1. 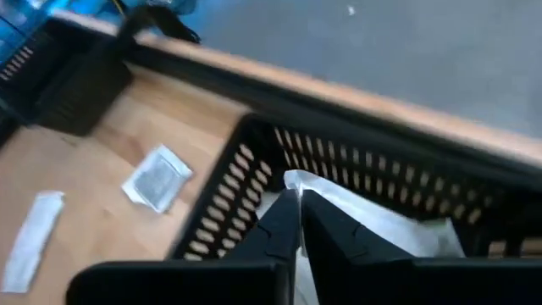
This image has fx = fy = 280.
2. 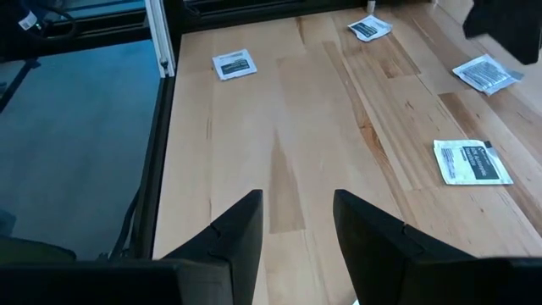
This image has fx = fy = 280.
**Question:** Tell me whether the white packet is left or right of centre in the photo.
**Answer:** right

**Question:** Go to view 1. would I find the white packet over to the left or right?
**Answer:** left

